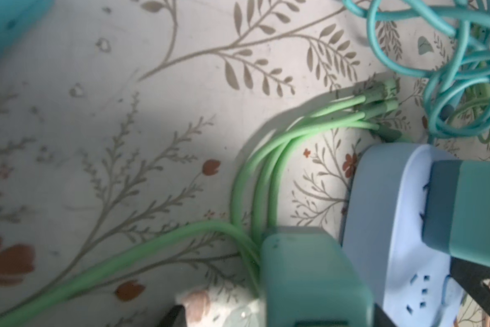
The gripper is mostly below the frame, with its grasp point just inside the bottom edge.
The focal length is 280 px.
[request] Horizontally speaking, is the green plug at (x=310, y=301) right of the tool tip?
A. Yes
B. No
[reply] A.
